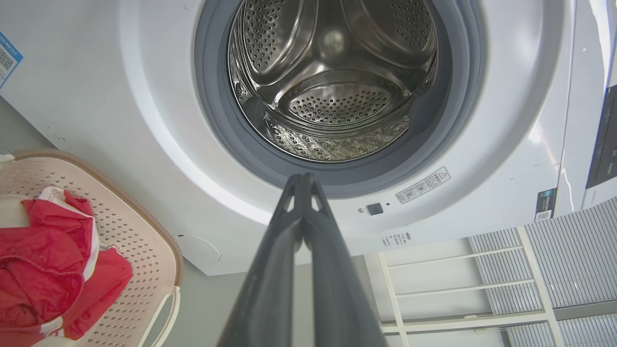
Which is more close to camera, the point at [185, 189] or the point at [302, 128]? the point at [185, 189]
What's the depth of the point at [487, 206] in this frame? around 0.346 meters
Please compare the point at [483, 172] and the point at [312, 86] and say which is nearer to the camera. the point at [483, 172]
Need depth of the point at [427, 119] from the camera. around 0.325 meters
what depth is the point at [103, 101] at around 0.320 meters
